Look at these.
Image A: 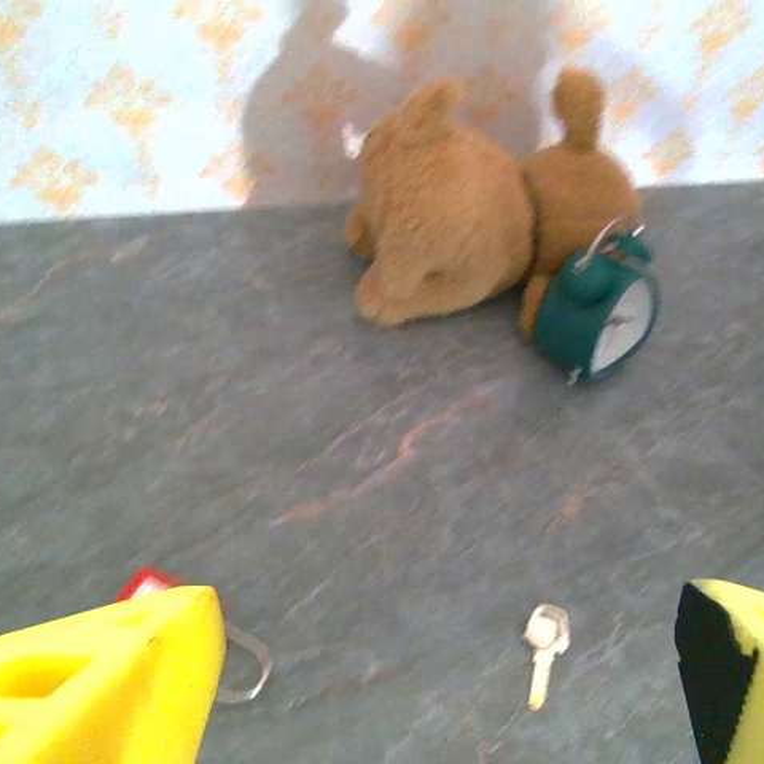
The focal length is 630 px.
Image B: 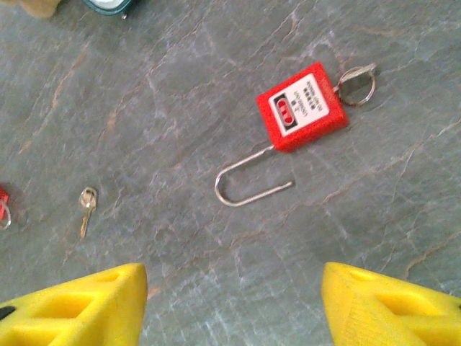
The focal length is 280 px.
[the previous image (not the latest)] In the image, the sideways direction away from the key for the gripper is left.
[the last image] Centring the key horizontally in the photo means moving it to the right.
